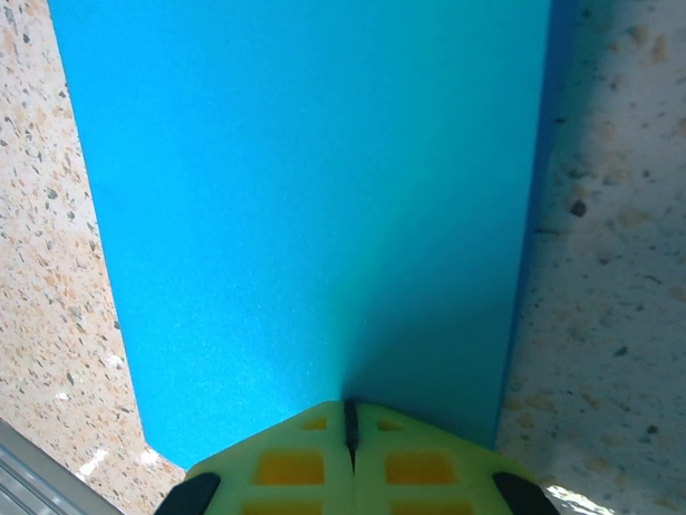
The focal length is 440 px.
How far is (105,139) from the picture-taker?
99 mm

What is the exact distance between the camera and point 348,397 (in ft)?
0.294

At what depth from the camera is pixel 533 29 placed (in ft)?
0.172

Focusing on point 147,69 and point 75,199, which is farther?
point 75,199

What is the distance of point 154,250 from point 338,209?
5.4 cm

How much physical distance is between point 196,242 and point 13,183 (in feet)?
0.232

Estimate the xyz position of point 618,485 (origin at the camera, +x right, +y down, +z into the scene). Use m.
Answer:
(0.045, 0.037, 0.069)

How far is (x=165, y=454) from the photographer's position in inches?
5.48

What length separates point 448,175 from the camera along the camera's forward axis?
6.3cm

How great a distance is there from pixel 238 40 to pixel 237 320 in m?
0.057

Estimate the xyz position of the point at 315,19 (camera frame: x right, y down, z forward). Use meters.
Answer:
(-0.004, -0.036, 0.065)

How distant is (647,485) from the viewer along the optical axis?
0.067 metres

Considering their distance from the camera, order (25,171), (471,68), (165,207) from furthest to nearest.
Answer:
(25,171)
(165,207)
(471,68)

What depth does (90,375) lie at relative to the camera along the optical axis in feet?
0.479

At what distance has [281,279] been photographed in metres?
0.088

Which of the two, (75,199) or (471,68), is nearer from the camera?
(471,68)

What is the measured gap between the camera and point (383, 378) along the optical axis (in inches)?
3.28

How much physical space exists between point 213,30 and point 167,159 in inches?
1.13

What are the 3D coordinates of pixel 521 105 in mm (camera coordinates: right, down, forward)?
(23, -20, 56)

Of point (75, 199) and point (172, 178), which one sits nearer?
point (172, 178)

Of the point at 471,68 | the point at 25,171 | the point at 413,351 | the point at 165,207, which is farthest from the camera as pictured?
the point at 25,171

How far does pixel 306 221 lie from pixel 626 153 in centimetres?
5.0

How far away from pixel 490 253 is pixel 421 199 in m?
0.013
